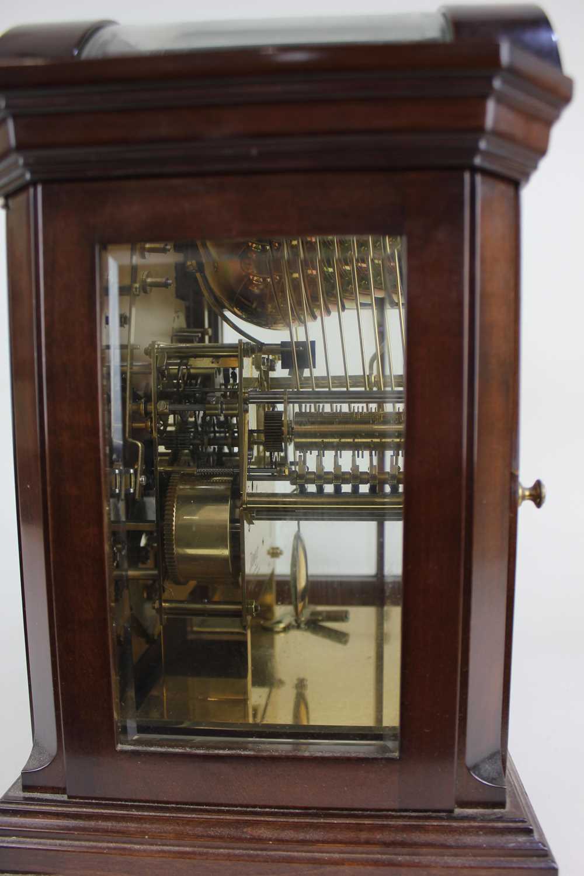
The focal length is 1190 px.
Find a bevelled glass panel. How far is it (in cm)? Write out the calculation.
Location: (255, 487)
Edges: (251, 242), (259, 736)
Apparent size = √((259 − 251)² + (736 − 242)²) = 494 px
True size ≈ 19.0 cm
Distance = focal length × true size ÷ apparent size = 1190 × 19.0 ÷ 494 = 45.8 cm
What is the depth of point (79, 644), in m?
0.406
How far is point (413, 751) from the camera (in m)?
0.401
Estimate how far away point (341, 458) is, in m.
0.457
